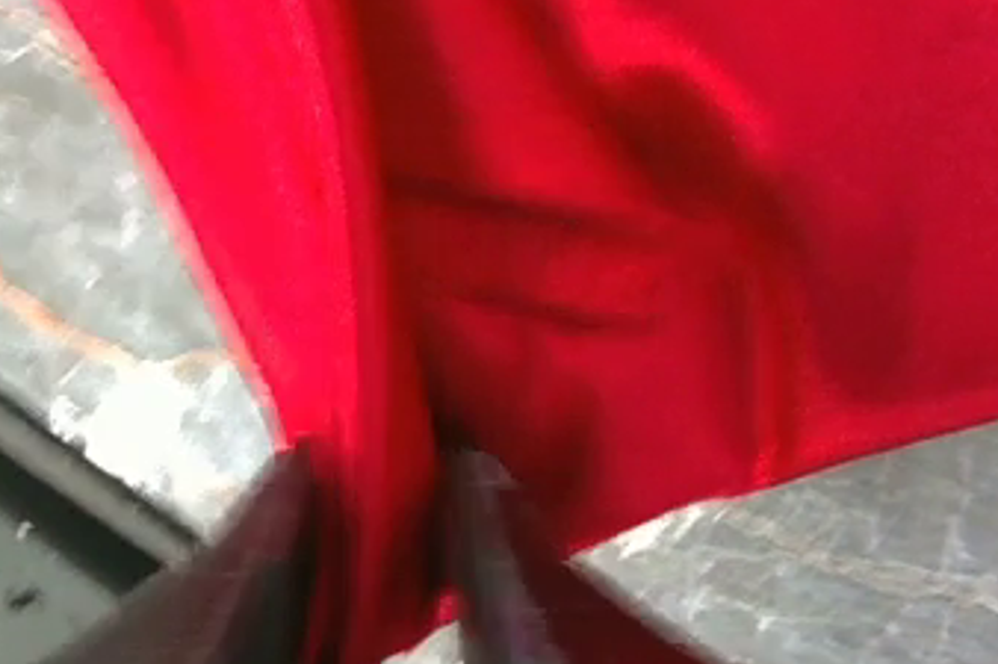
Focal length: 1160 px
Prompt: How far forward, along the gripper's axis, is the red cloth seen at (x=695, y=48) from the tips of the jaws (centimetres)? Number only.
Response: 3.4

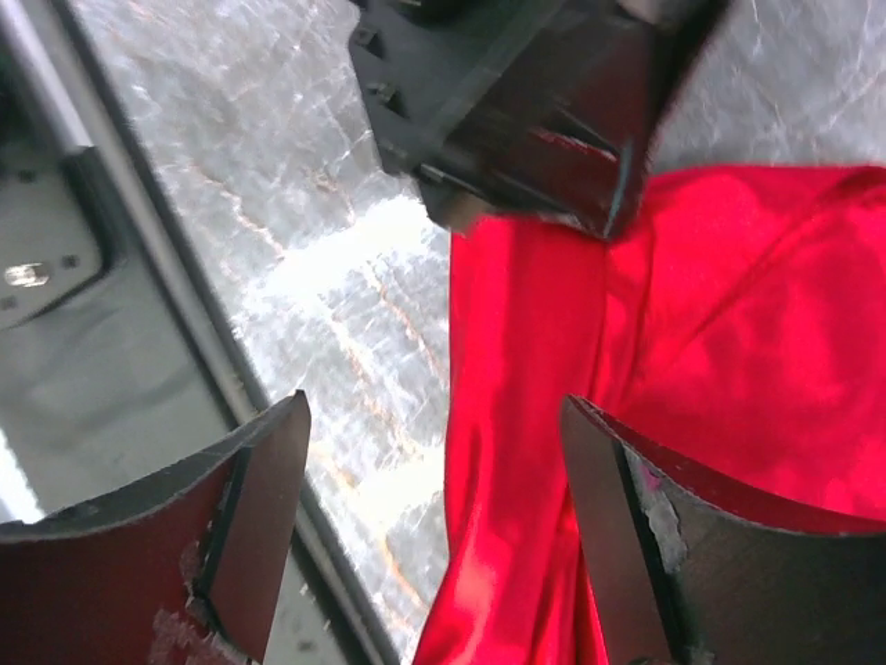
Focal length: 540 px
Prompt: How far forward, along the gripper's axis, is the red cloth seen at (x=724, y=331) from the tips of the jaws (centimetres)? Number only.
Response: 3.7

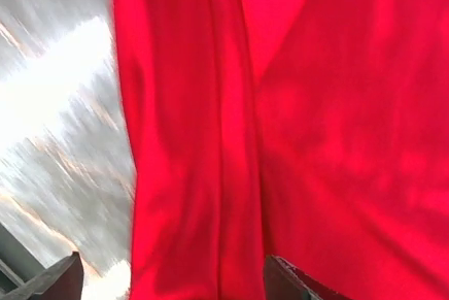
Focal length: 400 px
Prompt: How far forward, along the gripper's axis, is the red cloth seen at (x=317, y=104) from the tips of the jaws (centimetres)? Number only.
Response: 8.4

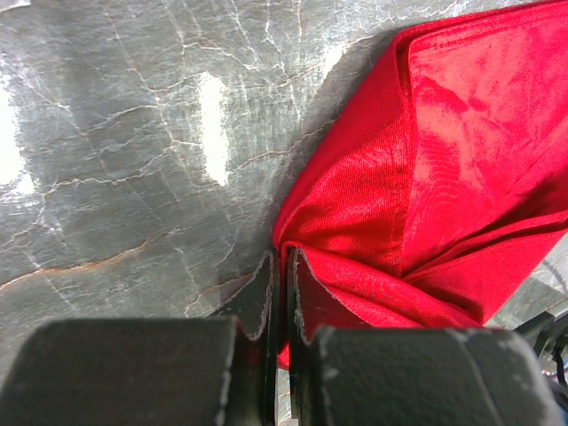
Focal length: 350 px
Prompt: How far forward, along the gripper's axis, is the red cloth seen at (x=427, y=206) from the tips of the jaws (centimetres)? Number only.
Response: 4.2

